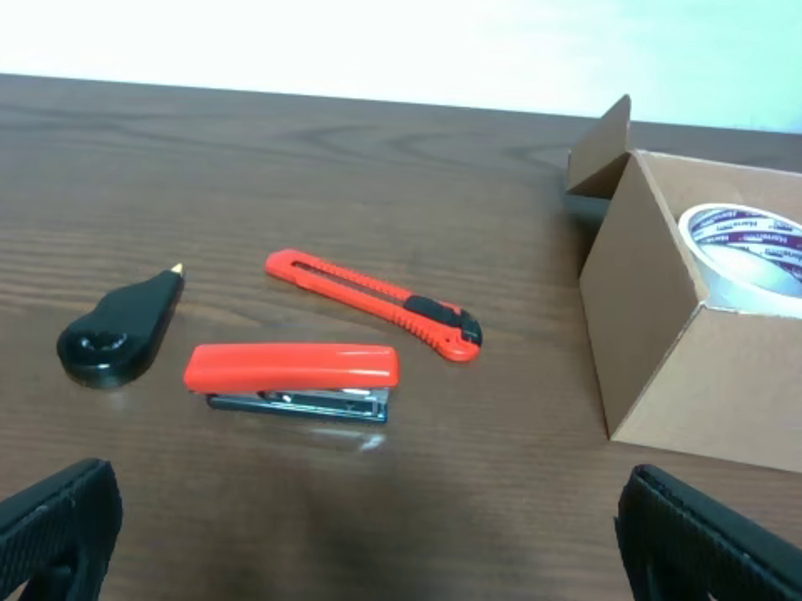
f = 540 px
> The roll should sit in the middle of the final image. Adding canvas is not allowed, only trimming: which side, left or right?
(1) right (2) left
2
> If one sentence says the roll is not left of centre and another says the roll is not right of centre, which sentence is correct, the first or the second?
(1) the first (2) the second
1
> Suppose I rotate this shot 90° counterclockwise to make it portrait. Will the red box cutter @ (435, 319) sit higher or lower in the frame than the red stapler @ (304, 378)?
(1) higher (2) lower
1
> Scanning the image from right to left, is the red box cutter passed before the red stapler?
(1) no (2) yes
2
